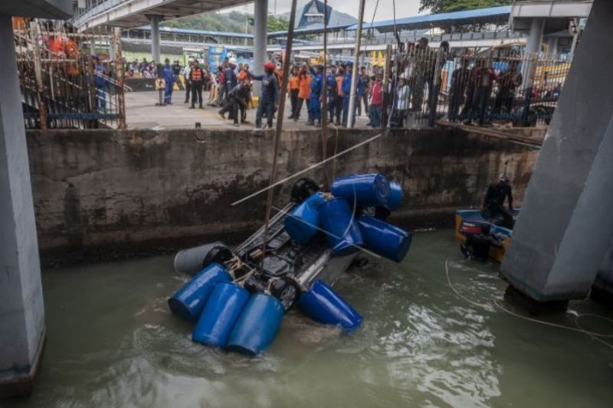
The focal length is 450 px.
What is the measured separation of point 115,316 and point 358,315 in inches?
143

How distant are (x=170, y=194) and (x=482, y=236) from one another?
6.31 m

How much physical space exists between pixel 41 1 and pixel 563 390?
23.5 ft

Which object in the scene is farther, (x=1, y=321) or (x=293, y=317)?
(x=293, y=317)

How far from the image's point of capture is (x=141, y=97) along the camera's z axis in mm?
20469

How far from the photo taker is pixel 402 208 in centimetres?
1093

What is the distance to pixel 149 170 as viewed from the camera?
8.48m

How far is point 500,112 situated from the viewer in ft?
40.4

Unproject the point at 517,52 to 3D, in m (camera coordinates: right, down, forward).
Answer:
(6.28, -4.52, 13.25)

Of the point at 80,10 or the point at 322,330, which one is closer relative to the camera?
the point at 322,330

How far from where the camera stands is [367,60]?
3266cm

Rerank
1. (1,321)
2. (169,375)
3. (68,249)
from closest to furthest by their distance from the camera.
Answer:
(1,321), (169,375), (68,249)

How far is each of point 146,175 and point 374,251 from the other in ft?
14.7

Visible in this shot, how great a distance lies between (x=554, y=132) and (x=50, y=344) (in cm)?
783

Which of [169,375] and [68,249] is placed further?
[68,249]

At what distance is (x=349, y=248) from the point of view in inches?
285

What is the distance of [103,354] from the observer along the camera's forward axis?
5.85 m

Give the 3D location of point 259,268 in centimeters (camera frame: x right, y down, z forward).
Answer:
(-76, 104, 718)

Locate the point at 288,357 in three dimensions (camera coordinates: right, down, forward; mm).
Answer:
(-240, 2052, 5930)

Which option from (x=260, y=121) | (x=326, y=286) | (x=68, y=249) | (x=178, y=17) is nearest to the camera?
(x=326, y=286)

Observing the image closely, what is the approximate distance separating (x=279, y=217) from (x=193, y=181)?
194cm

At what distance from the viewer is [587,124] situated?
246 inches

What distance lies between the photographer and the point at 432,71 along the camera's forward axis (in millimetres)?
11078
